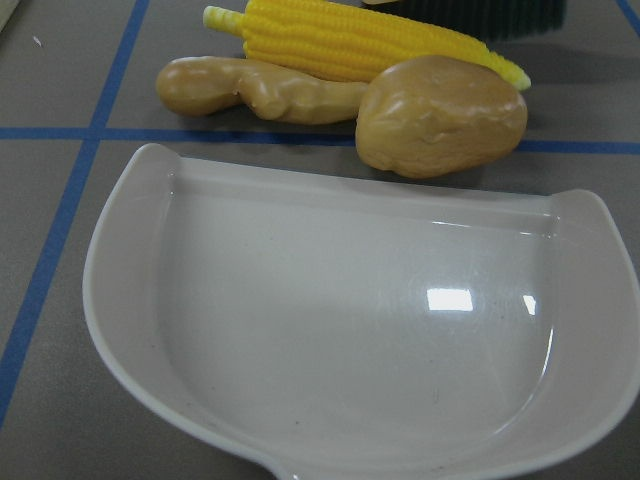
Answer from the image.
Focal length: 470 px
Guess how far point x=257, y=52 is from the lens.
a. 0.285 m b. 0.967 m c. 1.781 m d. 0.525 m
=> a.
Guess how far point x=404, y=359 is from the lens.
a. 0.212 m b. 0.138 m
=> a.
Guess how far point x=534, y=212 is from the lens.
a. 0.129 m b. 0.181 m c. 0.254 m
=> c.
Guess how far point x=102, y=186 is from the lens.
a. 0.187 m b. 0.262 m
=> b.
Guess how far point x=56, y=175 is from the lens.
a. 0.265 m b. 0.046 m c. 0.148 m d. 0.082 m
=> a.
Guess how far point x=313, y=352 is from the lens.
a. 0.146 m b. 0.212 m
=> b.
